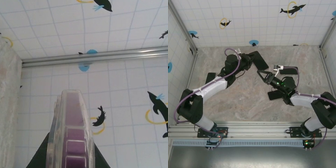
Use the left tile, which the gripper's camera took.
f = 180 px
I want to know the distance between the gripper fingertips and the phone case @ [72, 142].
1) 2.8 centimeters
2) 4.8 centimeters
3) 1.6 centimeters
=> 1
